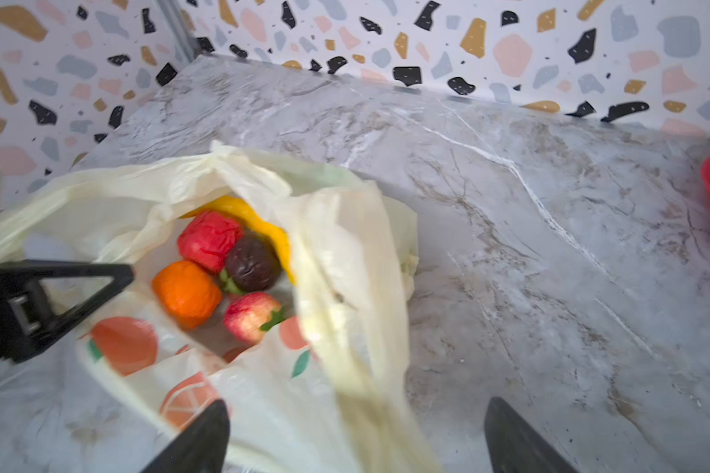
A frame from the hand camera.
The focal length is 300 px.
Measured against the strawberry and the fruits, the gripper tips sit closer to the strawberry.
